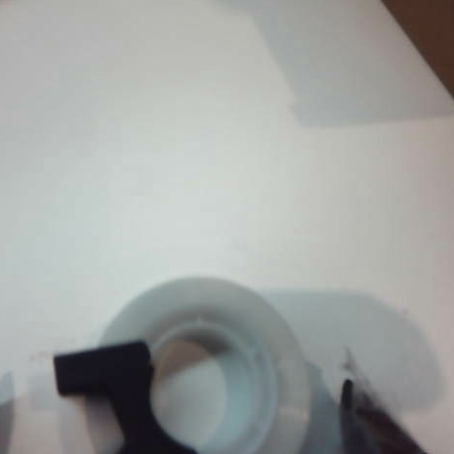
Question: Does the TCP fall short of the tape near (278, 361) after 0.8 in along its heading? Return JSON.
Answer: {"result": false}

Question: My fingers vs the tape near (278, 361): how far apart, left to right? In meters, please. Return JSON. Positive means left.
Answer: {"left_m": -0.026}

